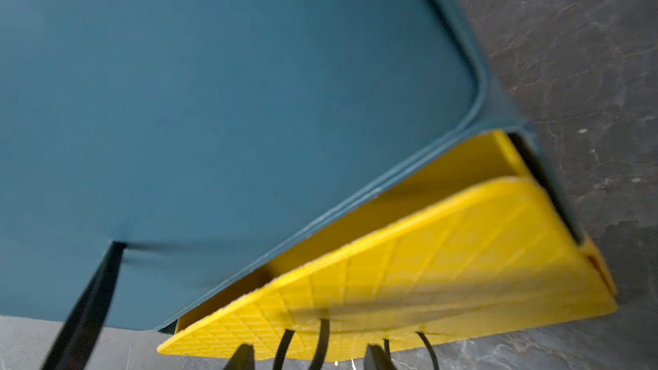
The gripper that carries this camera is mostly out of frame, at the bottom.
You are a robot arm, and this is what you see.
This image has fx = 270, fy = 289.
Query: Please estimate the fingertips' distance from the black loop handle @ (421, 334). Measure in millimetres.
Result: The fingertips are 78 mm from the black loop handle @ (421, 334).
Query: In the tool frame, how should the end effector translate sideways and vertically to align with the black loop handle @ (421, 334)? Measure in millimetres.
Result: In the gripper frame, pointing the fingers straight at the black loop handle @ (421, 334) calls for a shift of 54 mm to the right and 38 mm down.
